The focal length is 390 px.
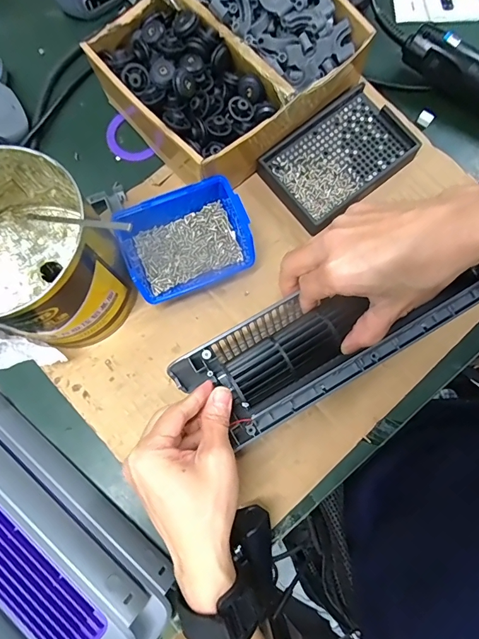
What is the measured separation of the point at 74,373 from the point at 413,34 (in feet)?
1.515

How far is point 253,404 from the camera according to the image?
1.013 ft

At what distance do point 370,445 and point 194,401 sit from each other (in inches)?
6.64

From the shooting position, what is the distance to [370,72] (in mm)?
454

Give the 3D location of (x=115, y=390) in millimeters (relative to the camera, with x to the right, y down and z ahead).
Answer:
(-114, 66, 361)

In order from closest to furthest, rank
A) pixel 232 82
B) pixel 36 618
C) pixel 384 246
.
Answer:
pixel 384 246, pixel 36 618, pixel 232 82

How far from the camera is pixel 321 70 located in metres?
0.363

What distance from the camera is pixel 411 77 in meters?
0.423

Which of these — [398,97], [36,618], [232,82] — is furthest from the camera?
[398,97]

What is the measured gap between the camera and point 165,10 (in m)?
0.378

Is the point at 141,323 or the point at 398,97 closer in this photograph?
the point at 141,323

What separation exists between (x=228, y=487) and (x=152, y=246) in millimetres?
229

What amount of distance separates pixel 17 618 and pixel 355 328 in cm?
33.8

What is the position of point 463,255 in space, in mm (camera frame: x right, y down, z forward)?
(135, -38, 235)

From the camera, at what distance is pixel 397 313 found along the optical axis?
0.271 m

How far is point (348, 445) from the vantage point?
0.345 metres

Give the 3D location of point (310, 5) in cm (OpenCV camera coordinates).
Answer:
(6.4, -28.3, 36.7)

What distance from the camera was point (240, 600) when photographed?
0.804 ft

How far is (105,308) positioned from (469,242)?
0.268 m

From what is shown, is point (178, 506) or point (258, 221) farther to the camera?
point (258, 221)

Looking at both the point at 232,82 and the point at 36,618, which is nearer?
the point at 36,618

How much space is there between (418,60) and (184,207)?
27.9 cm

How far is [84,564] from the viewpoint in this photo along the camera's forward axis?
29.3 centimetres
